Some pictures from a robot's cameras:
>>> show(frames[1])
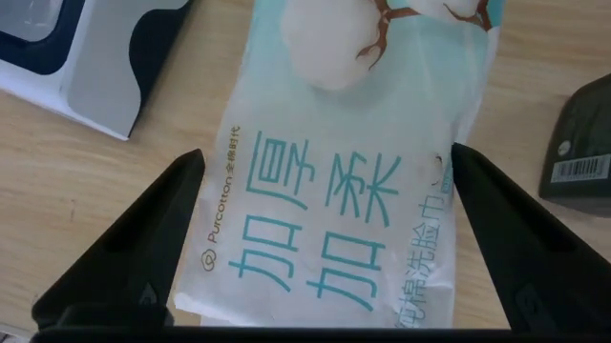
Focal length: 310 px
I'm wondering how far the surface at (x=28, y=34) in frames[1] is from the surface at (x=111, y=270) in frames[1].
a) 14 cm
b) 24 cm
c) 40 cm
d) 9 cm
a
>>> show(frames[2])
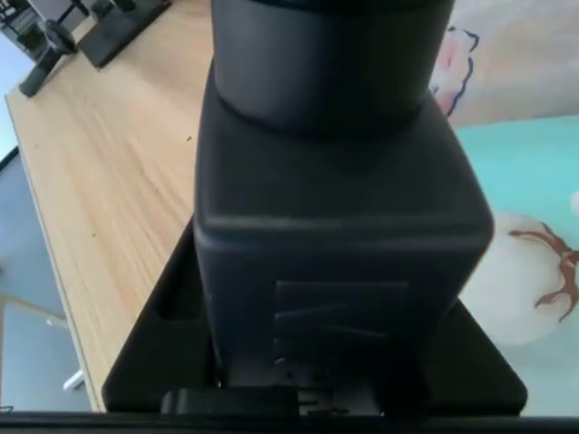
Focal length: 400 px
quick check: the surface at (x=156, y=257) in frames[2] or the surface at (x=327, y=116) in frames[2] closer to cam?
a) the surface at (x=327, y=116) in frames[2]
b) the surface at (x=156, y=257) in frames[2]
a
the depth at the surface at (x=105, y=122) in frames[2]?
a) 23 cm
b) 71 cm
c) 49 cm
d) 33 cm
c
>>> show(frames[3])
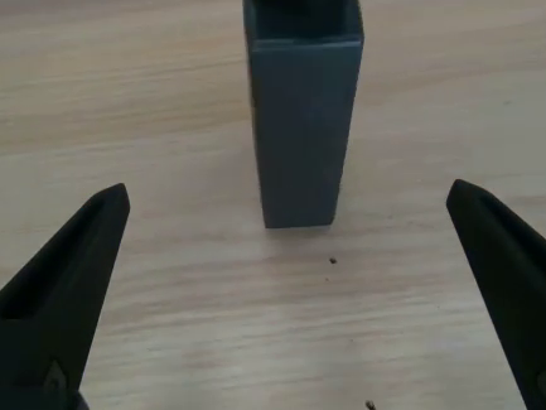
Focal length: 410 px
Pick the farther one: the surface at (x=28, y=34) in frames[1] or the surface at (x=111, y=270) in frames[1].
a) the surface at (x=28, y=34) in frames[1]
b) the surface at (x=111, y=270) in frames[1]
a
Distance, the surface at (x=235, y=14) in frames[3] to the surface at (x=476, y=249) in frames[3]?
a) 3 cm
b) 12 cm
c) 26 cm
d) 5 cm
c
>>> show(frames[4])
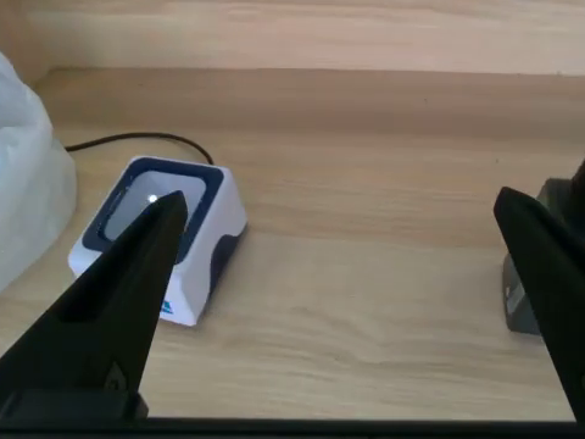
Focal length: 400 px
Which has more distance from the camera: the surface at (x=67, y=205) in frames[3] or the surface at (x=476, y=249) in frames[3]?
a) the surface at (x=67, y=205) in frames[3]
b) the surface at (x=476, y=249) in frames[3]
a
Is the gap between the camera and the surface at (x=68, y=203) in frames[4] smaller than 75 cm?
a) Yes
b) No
a
